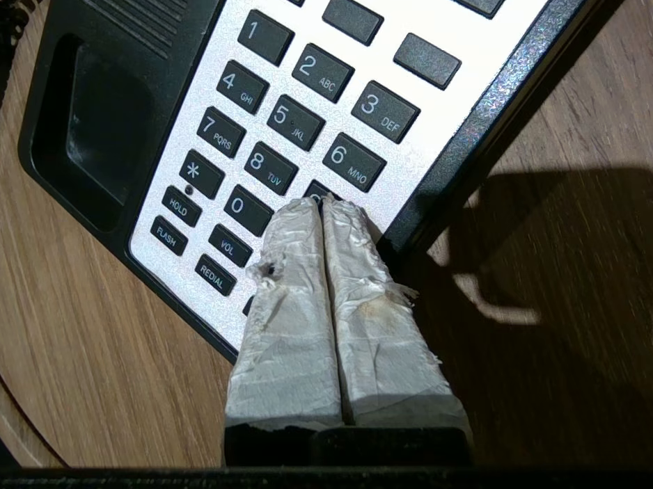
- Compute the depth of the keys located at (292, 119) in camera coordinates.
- The camera is 12.0 centimeters from the keys located at (292, 119).
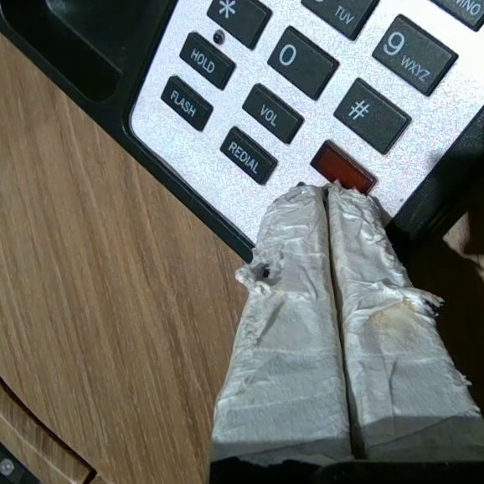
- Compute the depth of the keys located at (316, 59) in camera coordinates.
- The camera is 11.3 centimeters from the keys located at (316, 59).
